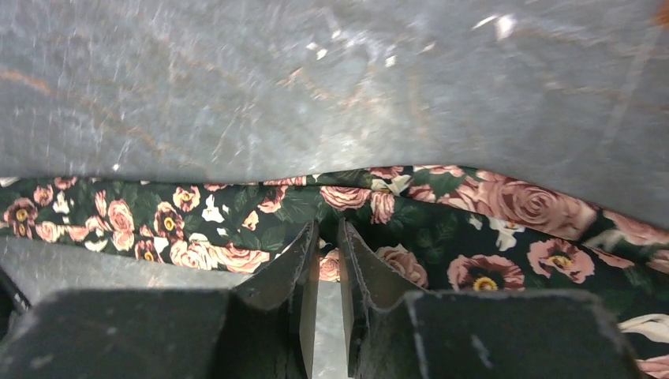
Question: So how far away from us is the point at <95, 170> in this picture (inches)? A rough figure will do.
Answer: about 9 inches

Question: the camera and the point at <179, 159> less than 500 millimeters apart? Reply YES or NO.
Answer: YES

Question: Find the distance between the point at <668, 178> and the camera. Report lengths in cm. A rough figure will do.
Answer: about 11 centimeters

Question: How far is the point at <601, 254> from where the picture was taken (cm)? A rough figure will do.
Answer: about 12 centimeters

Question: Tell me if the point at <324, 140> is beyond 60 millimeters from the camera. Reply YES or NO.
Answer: YES

